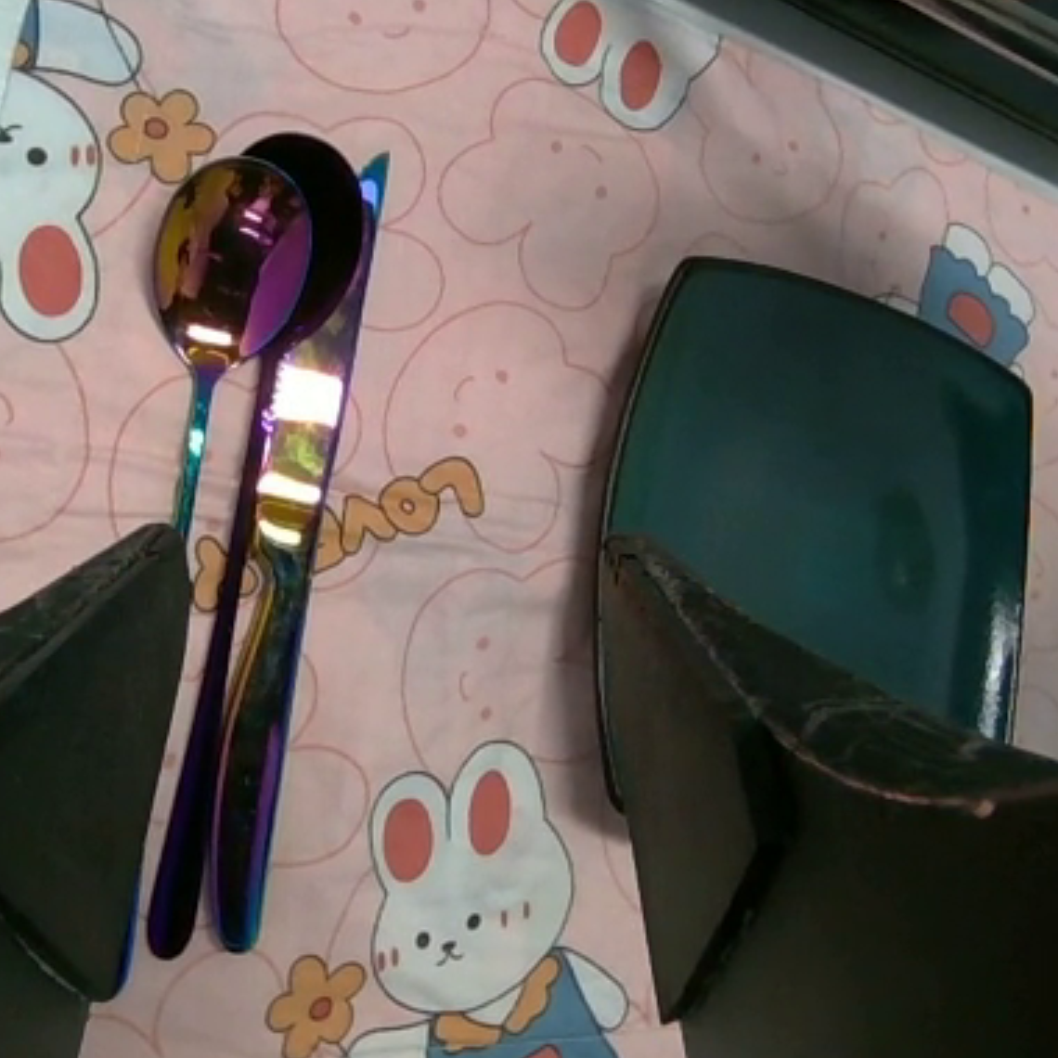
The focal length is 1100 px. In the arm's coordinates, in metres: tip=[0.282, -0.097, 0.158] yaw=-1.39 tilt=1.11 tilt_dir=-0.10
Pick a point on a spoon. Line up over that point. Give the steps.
Spoon: pixel (324, 176)
Spot straight below the gripper: (136, 572)
Gap right in the picture ~ 0.037 m
Gap up in the picture ~ 0.102 m
Picture right, in the arm's axes = (cos(yaw), sin(yaw)) = (cos(-1.39), sin(-1.39)) = (0.180, -0.984)
Picture up, in the arm's axes = (-sin(yaw), cos(yaw)) = (0.984, 0.180)
Move = gap right * picture right + gap up * picture up = 0.037 * (0.180, -0.984) + 0.102 * (0.984, 0.180) = (0.107, -0.018) m
Target = tip + move = (0.282, -0.097) + (0.107, -0.018) = (0.389, -0.115) m
Length of the move = sqrt(0.107**2 + (-0.018)**2) = 0.109 m
Lined up before moving (within 0.02 m)? 0.109 >= 0.02, so no
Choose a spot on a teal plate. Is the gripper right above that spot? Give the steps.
Teal plate: pixel (819, 449)
Spot straight below the gripper: (136, 572)
Gap right in the picture ~ 0.215 m
Gap up in the picture ~ 0.043 m
Picture right, in the arm's axes = (cos(yaw), sin(yaw)) = (cos(-1.39), sin(-1.39)) = (0.180, -0.984)
Picture up, in the arm's axes = (-sin(yaw), cos(yaw)) = (0.984, 0.180)
Move = gap right * picture right + gap up * picture up = 0.215 * (0.180, -0.984) + 0.043 * (0.984, 0.180) = (0.081, -0.204) m
Target = tip + move = (0.282, -0.097) + (0.081, -0.204) = (0.363, -0.301) m
Length of the move = sqrt(0.081**2 + (-0.204)**2) = 0.219 m
Lined up (within 0.02 m)? 0.219 >= 0.02, so no
